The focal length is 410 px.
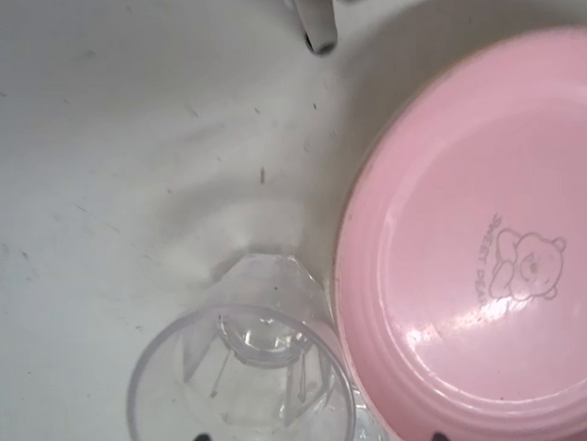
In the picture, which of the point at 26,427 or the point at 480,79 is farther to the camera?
the point at 26,427

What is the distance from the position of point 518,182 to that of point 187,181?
169 mm

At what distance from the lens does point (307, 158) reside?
0.716 feet

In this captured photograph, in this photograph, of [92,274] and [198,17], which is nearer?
[198,17]

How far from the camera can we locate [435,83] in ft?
0.527

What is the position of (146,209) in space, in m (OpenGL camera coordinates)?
(-0.080, 0.006, -0.231)

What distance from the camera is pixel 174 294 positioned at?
240 mm

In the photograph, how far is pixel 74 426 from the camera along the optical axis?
0.262 metres

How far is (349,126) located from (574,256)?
129 mm

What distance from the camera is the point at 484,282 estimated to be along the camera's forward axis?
0.199 metres

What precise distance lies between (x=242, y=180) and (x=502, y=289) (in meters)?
0.145

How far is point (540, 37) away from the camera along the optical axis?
15.6cm

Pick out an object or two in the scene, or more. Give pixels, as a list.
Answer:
- clear glass (241, 368)

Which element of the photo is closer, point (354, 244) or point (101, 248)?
point (354, 244)

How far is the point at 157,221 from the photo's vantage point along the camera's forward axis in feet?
0.760

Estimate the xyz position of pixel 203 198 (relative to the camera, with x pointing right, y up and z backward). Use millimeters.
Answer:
(-48, 11, -227)

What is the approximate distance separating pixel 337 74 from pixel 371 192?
7.0 centimetres

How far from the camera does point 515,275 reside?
19.8 cm
